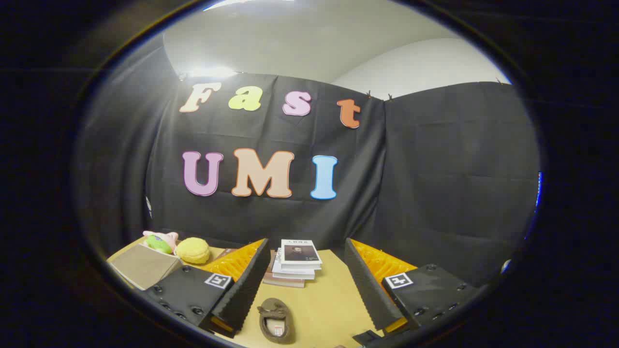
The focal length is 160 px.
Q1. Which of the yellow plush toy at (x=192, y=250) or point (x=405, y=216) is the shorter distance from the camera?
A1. The yellow plush toy at (x=192, y=250) is in front.

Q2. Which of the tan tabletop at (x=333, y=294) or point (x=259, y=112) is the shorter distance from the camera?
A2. The tan tabletop at (x=333, y=294) is in front.

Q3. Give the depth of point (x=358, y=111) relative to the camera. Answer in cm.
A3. The camera is 113.9 centimetres from point (x=358, y=111).

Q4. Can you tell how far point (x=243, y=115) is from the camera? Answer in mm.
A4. Approximately 947 millimetres.

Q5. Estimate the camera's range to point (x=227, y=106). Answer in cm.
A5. About 91.5 centimetres from the camera.

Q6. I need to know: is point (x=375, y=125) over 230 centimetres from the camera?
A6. no

